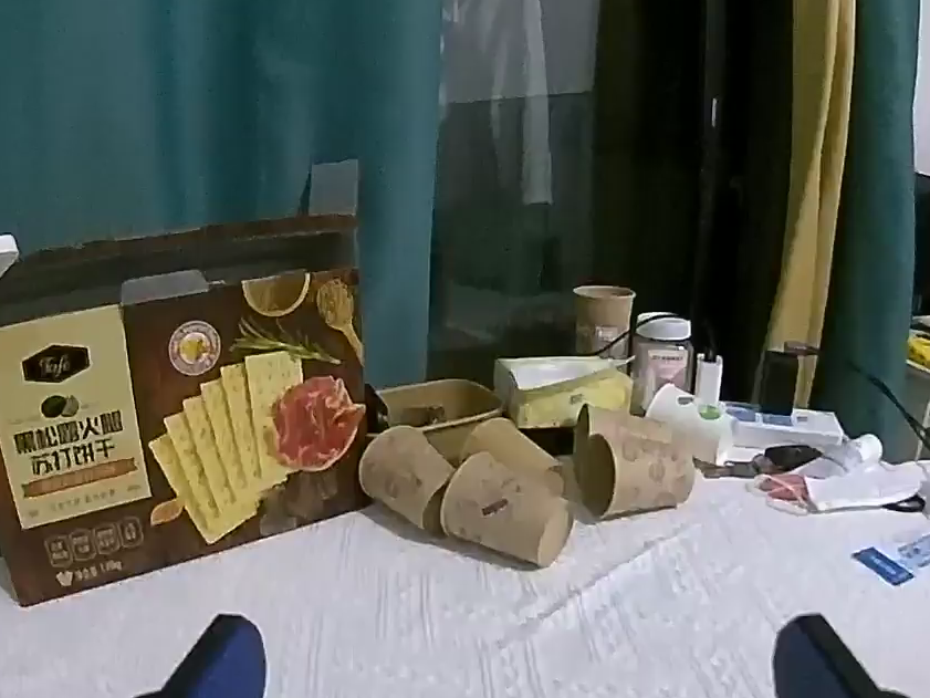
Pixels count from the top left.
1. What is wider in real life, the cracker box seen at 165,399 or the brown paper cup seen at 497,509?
The cracker box.
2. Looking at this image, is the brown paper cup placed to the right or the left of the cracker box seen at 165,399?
Right.
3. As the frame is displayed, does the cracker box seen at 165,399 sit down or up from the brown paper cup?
Up.
